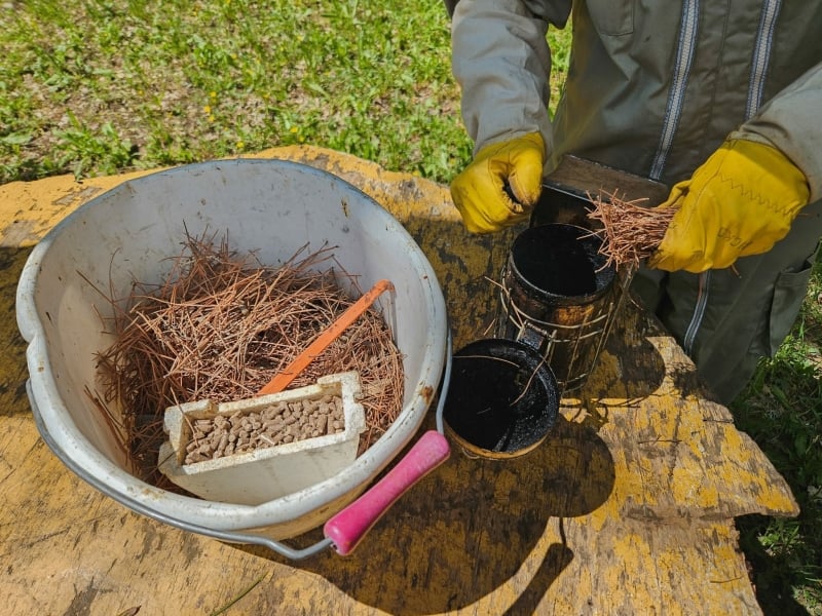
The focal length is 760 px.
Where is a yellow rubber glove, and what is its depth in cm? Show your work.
Position in the image: (731, 207)
Opposite edges: (650, 265), (790, 162)
Size in pixels = √((790 − 650)² + (265 − 162)²) = 174 px
Real size ≈ 13.4 cm
Depth = focal length × real size ÷ size in pixels = 760 × 13.4 ÷ 174 = 58.5 cm
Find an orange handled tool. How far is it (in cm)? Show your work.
Position in the image: (325, 339)
Opposite edges: (257, 394), (387, 280)
Size in pixels = √((387 − 257)² + (394 − 280)²) = 173 px
Real size ≈ 14.5 cm
Depth = focal length × real size ÷ size in pixels = 760 × 14.5 ÷ 173 = 63.7 cm
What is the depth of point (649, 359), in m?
0.678
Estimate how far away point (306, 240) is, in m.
0.670
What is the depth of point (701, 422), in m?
0.635
